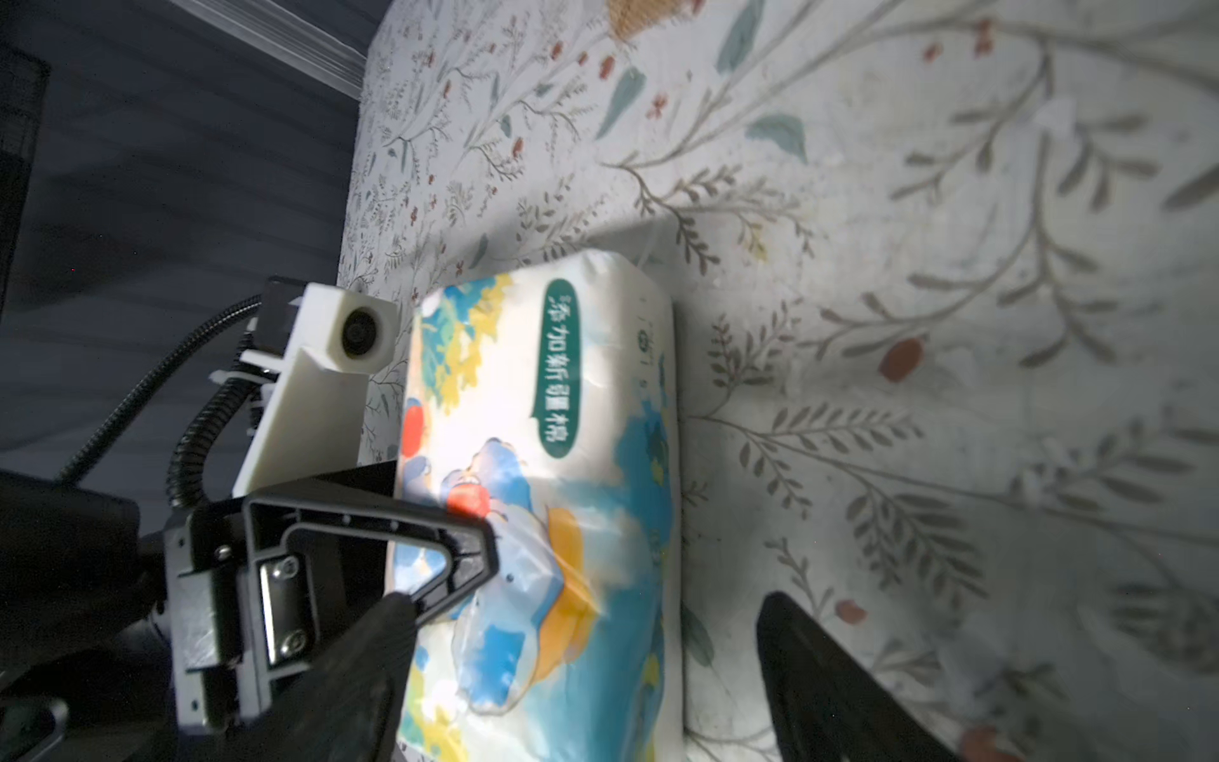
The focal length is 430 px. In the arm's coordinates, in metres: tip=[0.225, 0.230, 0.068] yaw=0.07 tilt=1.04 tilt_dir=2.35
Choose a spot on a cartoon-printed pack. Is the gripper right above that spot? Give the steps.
Cartoon-printed pack: pixel (539, 421)
Going straight down, the gripper lands at: (638, 606)
Gap right in the image ≈ -0.023 m
Gap up in the image ≈ 0.043 m
Image right, in the arm's axes = (cos(yaw), sin(yaw)) = (cos(0.07), sin(0.07)) = (0.998, 0.070)
Image up, in the arm's axes = (-sin(yaw), cos(yaw)) = (-0.070, 0.998)
Move = gap right × image right + gap up × image up = -0.023 × (0.998, 0.070) + 0.043 × (-0.070, 0.998) = (-0.026, 0.041) m
New position = tip + move = (0.225, 0.230) + (-0.026, 0.041) = (0.199, 0.271) m
Length of the move = √((-0.026)² + 0.041²) = 0.049 m
Lined up (within 0.02 m)? 0.049 ≥ 0.02, so no
